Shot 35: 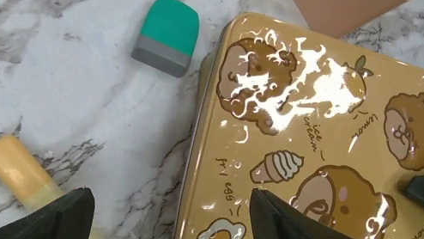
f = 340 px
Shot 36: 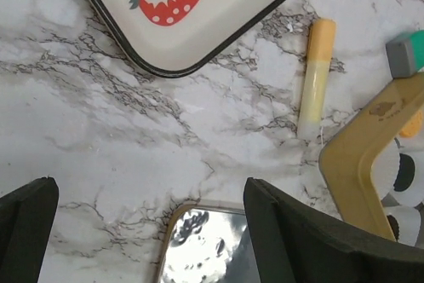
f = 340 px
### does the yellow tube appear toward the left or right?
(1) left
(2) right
2

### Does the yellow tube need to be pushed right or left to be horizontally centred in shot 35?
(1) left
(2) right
2

